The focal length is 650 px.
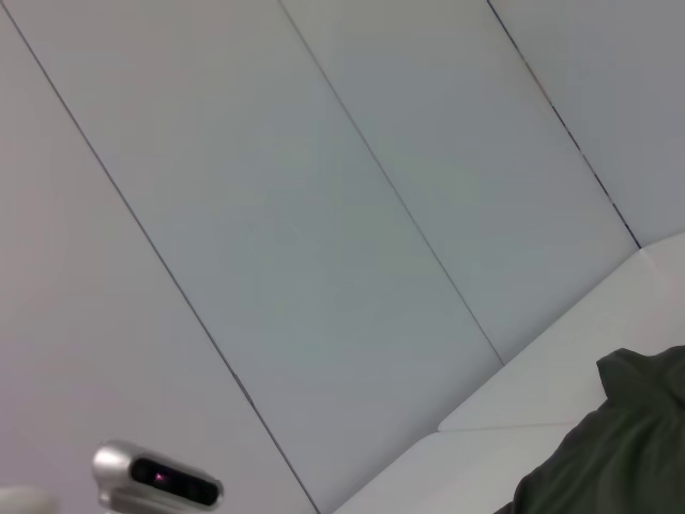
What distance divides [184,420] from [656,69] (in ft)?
2.929

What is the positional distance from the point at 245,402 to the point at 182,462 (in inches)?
4.32

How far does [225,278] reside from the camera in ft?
3.005

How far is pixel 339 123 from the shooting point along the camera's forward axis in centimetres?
104.4

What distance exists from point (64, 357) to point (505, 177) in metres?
0.766

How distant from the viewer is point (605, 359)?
70.6 cm

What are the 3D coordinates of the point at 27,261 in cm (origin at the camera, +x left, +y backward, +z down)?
(40.0, -81.6, 0.3)

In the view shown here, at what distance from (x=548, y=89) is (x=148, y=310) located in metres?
0.812

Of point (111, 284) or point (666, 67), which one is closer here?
point (111, 284)

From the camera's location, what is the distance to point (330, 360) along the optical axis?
3.125ft

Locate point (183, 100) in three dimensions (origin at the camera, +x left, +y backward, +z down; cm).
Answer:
(23.8, -94.4, -23.1)

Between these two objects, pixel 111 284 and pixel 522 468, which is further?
pixel 111 284

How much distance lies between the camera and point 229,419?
2.862ft

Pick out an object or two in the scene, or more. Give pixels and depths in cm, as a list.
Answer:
- shirt (621, 449): 55.6 cm

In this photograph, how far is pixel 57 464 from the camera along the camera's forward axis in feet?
2.553

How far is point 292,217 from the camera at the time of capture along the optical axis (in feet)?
3.213

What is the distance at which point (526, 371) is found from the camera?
95.6 centimetres
